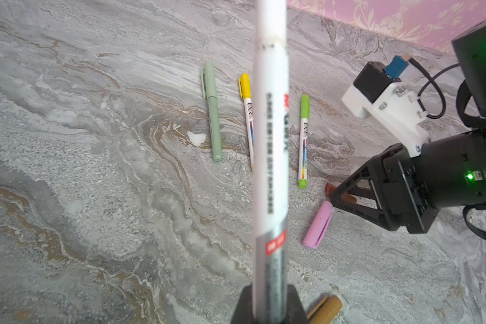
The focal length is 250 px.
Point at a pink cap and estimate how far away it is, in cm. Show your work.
Position in the image: (316, 231)
Edges: (309, 247), (330, 203)
Span in the image = sqrt((330 - 309)^2 + (247 - 203)^2) = 49 px
Real span: about 5.6 cm
Distance = focal length * real span / span in the image = 250 * 5.6 / 49 = 28.6 cm
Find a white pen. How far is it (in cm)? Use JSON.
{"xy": [270, 101], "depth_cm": 6.7}
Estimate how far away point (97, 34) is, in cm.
30.6
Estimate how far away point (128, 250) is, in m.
0.211
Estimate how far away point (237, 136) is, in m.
0.305
